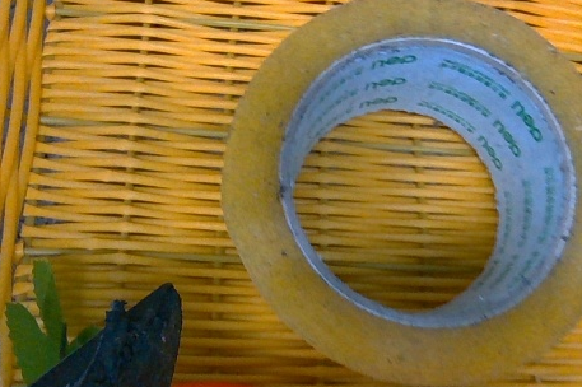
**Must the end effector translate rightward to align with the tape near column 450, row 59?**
Yes

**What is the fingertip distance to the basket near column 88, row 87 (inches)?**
5.7 in

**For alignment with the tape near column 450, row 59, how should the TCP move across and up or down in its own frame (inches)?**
Right: 0.9 in / up: 1.2 in

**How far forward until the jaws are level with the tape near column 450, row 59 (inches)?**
2.9 in

